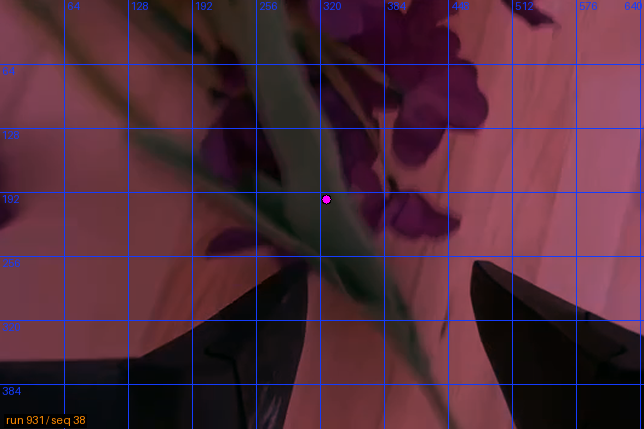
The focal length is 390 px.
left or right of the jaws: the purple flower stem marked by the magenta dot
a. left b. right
a
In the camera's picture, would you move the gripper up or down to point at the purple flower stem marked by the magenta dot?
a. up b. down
a
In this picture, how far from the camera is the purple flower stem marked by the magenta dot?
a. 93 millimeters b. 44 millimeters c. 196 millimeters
a
